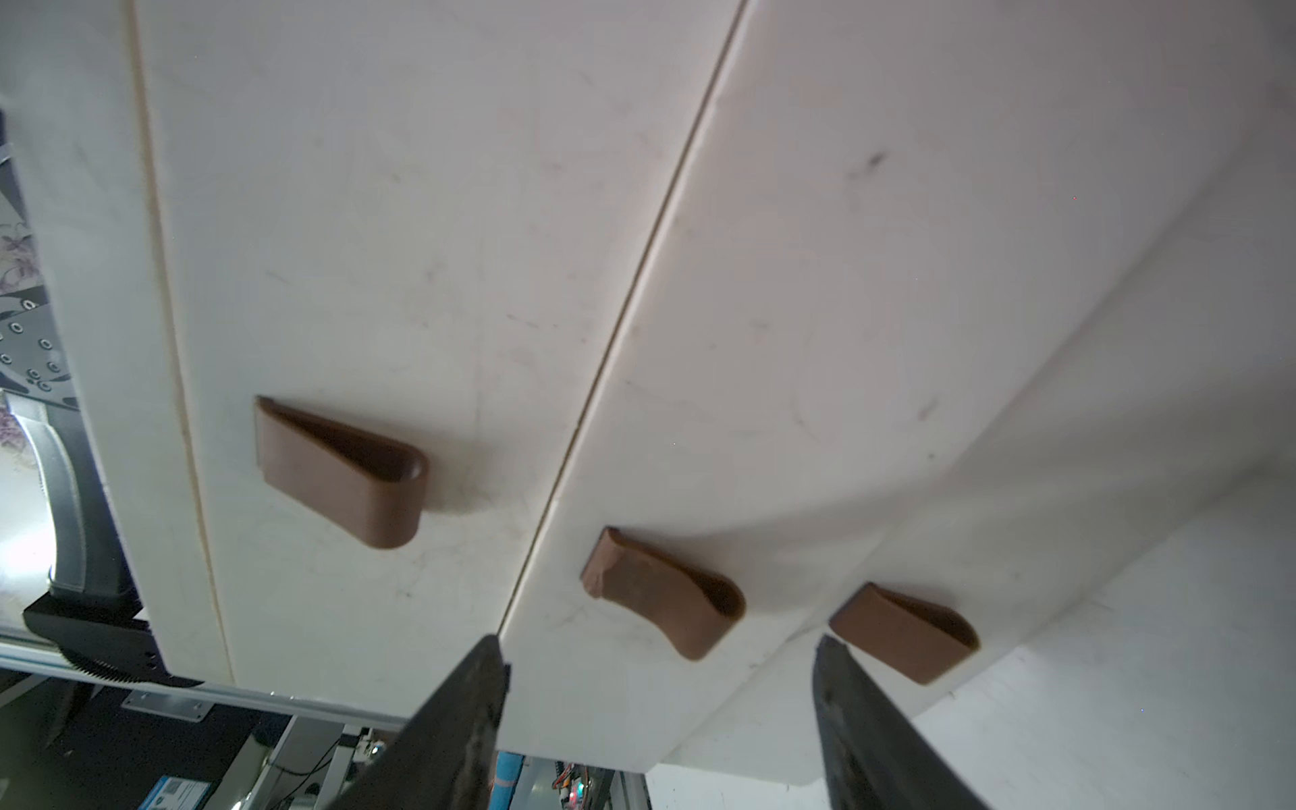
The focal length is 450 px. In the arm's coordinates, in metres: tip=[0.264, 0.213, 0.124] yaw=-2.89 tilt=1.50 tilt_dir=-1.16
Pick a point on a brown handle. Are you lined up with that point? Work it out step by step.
Brown handle: pixel (348, 470)
Where the gripper would land, going straight down: (1065, 759)
Error right in the picture ≈ 0.006 m, ignoring height (the point only appears left of the landing spot because of the viewpoint)
Error up in the picture ≈ 0.018 m
Picture right, in the arm's axes = (cos(yaw), sin(yaw)) = (cos(-2.89), sin(-2.89)) = (-0.969, -0.249)
Picture up, in the arm's axes = (-sin(yaw), cos(yaw)) = (0.249, -0.969)
Move = error right × picture right + error up × picture up = 0.006 × (-0.969, -0.249) + 0.018 × (0.249, -0.969) = (-0.001, -0.019) m
Goal = tip + move = (0.264, 0.213) + (-0.001, -0.019) = (0.263, 0.194) m
Length of the move = √((-0.001)² + (-0.019)²) = 0.019 m
Lined up (within 0.02 m)? 0.019 < 0.02, so yes
